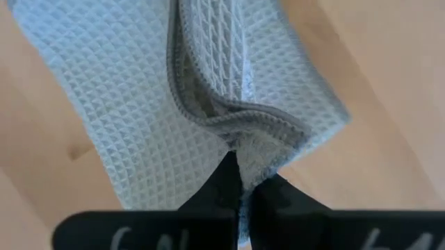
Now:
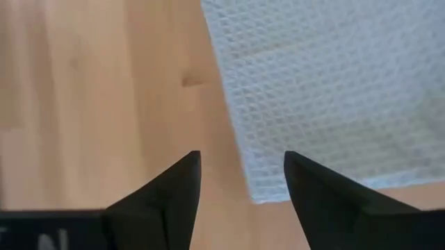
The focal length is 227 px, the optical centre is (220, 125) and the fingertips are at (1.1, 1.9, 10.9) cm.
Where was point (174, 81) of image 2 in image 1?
[60, 156]
